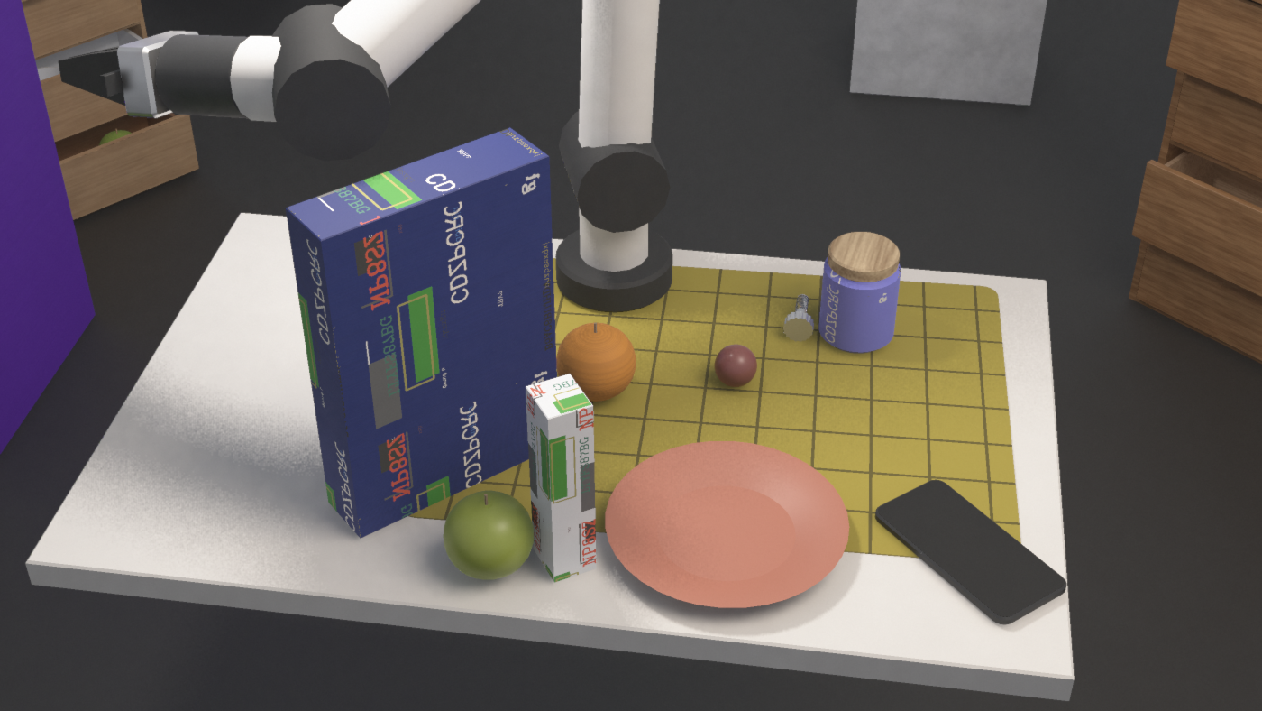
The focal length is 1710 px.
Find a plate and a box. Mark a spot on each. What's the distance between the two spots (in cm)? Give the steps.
Plate: at (727, 524), depth ~ 144.8 cm
Box: at (426, 323), depth ~ 136.4 cm
Gap across the image ~ 29.6 cm
Depth gap = 144.8 - 136.4 = 8.4 cm
Straight-line distance = sqrt(gap across the image**2 + depth gap**2) = sqrt(29.6**2 + 8.4**2) = 30.8 cm
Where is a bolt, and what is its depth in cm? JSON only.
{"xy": [799, 321], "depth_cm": 164.4}
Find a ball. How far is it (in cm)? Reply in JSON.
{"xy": [736, 365], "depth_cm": 157.6}
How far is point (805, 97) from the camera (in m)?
3.48
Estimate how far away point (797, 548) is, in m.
1.42
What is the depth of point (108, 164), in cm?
310.3
